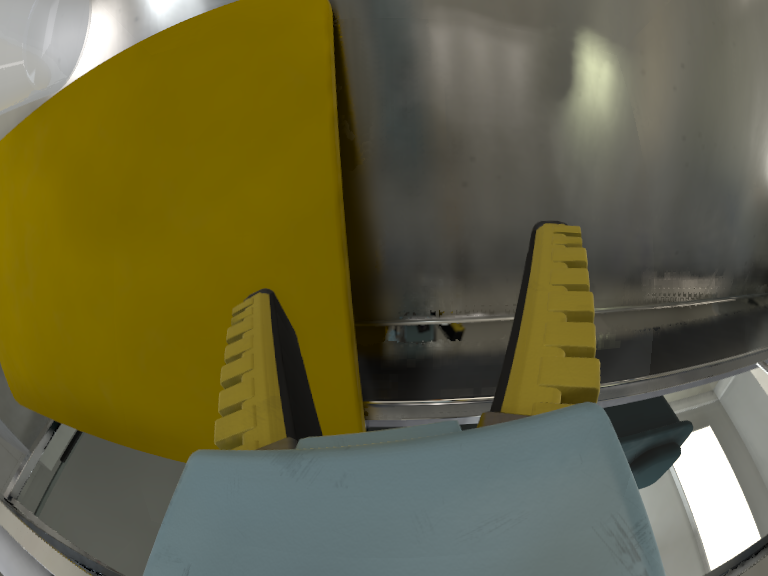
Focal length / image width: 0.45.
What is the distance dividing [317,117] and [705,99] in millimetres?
338

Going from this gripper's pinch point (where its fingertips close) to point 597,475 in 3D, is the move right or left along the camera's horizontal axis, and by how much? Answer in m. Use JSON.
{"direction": "right", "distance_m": 0.020}

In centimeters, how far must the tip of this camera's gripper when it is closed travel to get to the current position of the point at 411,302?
17.8

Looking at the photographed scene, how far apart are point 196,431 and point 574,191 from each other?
1.261ft

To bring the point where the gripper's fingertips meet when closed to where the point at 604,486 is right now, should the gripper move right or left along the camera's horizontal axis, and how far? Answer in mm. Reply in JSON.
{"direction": "right", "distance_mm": 20}

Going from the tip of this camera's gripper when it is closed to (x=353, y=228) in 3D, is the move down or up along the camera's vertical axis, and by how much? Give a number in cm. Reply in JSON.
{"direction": "up", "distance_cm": 4.8}

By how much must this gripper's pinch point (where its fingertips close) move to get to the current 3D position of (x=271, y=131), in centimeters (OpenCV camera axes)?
(-7.7, -9.5, 4.9)

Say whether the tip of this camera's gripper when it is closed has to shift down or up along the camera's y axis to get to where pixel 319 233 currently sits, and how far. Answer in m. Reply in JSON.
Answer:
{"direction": "up", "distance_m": 0.032}

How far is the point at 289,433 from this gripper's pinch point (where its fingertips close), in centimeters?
8.1

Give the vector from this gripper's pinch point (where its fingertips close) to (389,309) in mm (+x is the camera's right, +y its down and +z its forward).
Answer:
(-3, 21, 182)

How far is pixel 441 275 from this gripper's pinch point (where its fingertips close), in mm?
165

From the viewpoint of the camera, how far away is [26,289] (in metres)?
0.245

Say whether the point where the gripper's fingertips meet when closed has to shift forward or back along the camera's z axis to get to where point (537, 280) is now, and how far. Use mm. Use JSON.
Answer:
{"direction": "back", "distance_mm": 49}

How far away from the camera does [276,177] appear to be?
0.646 ft

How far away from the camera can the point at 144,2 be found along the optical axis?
0.550ft

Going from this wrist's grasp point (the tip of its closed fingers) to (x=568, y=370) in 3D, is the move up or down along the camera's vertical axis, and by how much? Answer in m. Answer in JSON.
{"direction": "down", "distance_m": 0.018}

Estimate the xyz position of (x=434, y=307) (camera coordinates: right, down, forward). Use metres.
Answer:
(0.047, 0.018, 0.319)

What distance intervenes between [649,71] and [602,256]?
6.92 inches

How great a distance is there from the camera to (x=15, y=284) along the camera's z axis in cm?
24.6

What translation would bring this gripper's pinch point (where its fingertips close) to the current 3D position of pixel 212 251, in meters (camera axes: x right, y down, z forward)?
(-0.124, -0.023, 0.072)
